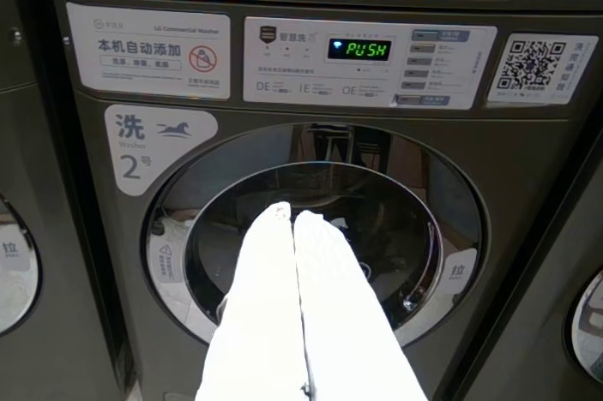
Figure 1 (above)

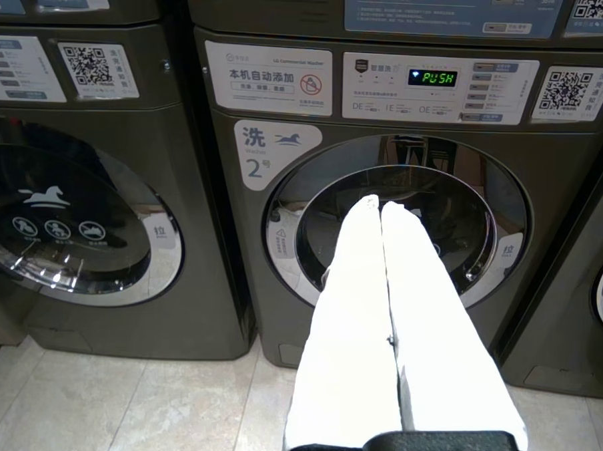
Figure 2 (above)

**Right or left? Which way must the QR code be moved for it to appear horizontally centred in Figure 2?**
right

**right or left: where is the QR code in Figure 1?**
right

